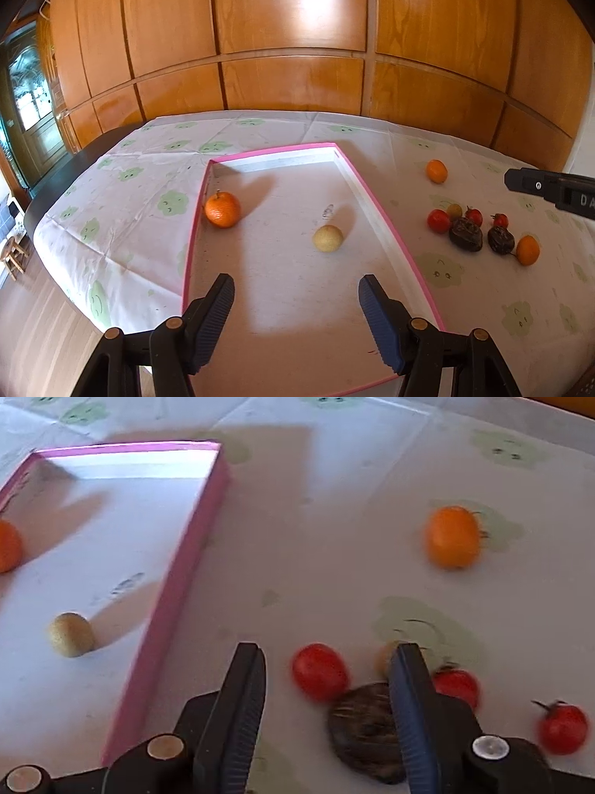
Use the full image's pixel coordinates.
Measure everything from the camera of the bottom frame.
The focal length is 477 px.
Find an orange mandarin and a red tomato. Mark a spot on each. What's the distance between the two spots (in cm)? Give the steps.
Orange mandarin: at (452, 537), depth: about 28.1 cm
Red tomato: at (319, 671), depth: about 22.7 cm
Offset across the image: about 10.2 cm
Depth offset = 28.1 - 22.7 = 5.4 cm
Straight-line distance = sqrt(offset across the image^2 + depth offset^2) = sqrt(10.2^2 + 5.4^2) = 11.5 cm
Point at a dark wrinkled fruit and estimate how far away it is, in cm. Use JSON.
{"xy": [365, 733], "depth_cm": 19.9}
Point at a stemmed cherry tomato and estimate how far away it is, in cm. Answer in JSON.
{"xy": [563, 728], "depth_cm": 19.6}
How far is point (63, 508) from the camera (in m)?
0.345
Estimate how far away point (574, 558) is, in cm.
29.1
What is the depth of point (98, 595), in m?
0.282
